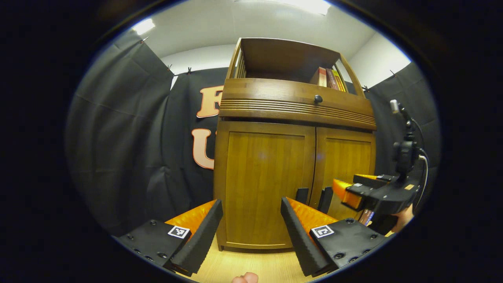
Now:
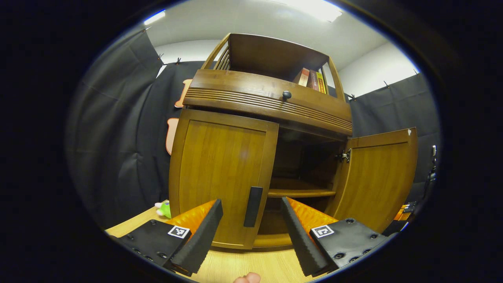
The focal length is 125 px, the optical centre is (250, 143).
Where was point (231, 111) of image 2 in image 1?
[269, 119]
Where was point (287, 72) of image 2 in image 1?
[303, 72]
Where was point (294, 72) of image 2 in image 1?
[311, 72]
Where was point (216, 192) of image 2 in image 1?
[263, 197]
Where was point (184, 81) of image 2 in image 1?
[202, 91]
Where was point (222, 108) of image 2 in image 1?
[260, 117]
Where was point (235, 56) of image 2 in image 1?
[250, 61]
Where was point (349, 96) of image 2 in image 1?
[363, 88]
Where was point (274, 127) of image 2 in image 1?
[311, 131]
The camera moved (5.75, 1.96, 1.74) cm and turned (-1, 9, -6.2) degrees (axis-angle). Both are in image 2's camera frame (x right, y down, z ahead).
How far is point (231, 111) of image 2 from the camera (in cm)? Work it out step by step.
Same point in image 1: (269, 119)
Lens distortion: too large to triangulate
Estimated depth ≈ 31.9 cm
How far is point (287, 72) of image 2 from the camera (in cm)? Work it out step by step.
Same point in image 1: (303, 72)
Lens distortion: too large to triangulate
Estimated depth ≈ 73.1 cm
